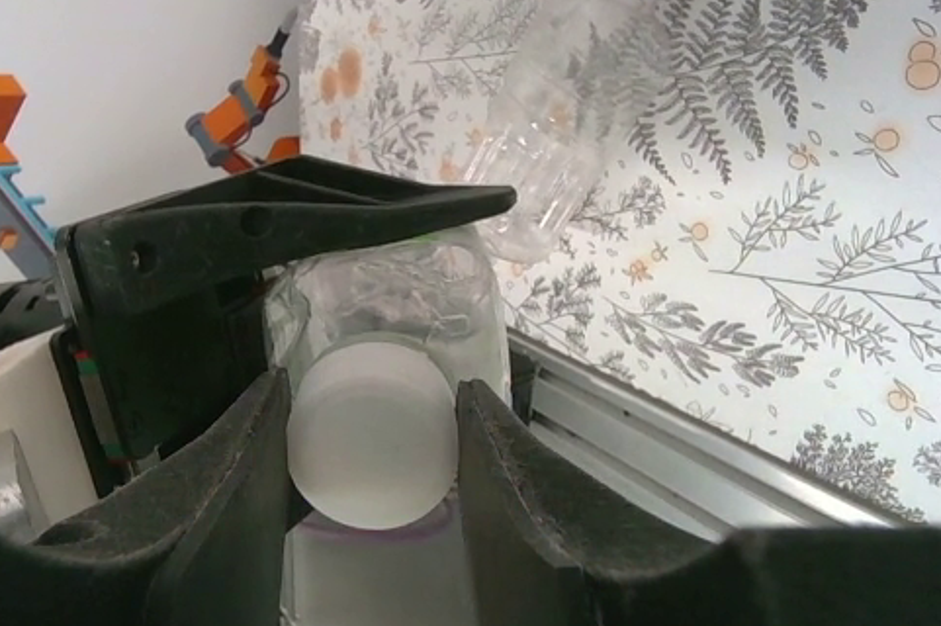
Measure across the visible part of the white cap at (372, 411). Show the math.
Actual span: about 3.7 cm
Opposite edges: (372, 341), (372, 529)
Span in the image = 529 - 341 = 188 px
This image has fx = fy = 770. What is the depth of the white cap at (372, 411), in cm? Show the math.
Depth = focal length * actual span / span in the image = 770 * 3.7 / 188 = 15.2 cm
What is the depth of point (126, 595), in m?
0.053
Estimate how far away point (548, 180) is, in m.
0.437
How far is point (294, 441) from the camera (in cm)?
14.6
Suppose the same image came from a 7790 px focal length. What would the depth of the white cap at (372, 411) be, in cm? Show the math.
Depth = focal length * actual span / span in the image = 7790 * 3.7 / 188 = 153.3 cm
